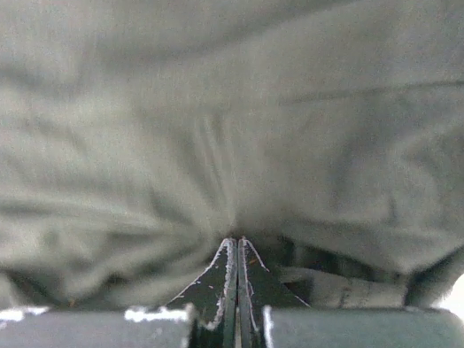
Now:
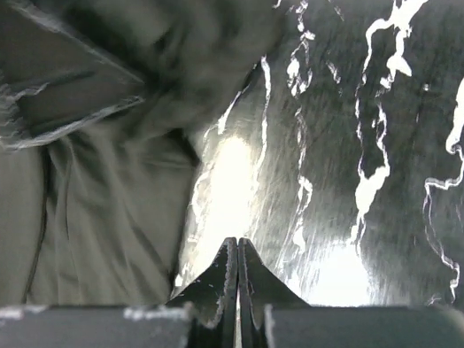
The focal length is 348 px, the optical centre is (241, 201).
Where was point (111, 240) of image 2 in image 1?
out of view
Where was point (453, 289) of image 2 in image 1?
hidden
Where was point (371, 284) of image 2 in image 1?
hidden
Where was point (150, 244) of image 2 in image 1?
hidden
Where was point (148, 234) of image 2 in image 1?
hidden
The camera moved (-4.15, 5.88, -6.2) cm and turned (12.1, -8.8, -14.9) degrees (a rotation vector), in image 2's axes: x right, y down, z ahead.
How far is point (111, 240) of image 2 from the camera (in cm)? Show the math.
In image 1: out of view, so can't triangulate
Estimated depth: about 27.6 cm
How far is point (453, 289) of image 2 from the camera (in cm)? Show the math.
In image 1: hidden, so can't triangulate
Estimated depth: about 20.0 cm
